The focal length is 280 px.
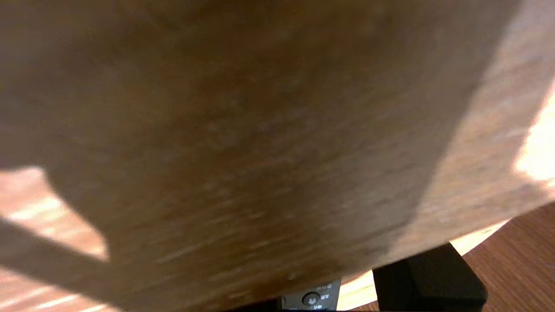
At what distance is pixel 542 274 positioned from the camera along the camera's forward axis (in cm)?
15.3

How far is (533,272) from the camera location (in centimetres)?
15.6

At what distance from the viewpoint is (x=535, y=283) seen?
15.1cm

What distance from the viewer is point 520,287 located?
153 mm

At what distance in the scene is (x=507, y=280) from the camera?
15.9 cm
